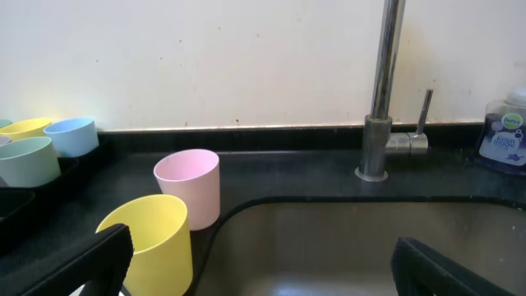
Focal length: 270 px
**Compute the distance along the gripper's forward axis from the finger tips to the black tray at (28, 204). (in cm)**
19.9

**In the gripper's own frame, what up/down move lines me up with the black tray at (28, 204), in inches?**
5.9 down

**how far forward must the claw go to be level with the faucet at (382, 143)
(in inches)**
11.2

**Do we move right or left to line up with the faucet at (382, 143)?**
right

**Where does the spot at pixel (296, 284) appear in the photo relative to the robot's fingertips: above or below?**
below

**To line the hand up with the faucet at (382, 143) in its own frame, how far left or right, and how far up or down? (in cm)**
17.1 to the right / 10.1 down

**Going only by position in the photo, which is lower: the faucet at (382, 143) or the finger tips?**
the finger tips

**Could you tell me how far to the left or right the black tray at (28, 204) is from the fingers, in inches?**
12.2 to the left

